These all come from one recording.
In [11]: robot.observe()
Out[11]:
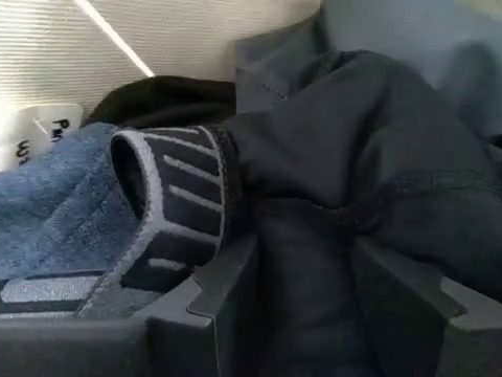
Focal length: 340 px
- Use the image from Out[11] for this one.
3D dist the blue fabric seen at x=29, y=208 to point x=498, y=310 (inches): 5.4
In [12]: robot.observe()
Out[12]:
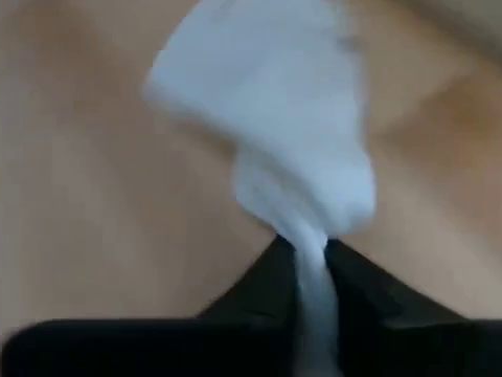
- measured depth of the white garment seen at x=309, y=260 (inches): 3.8
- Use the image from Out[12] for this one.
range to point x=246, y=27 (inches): 5.3
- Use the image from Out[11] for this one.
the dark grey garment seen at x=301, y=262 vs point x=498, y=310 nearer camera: point x=498, y=310
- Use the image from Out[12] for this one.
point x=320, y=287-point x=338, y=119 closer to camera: point x=320, y=287
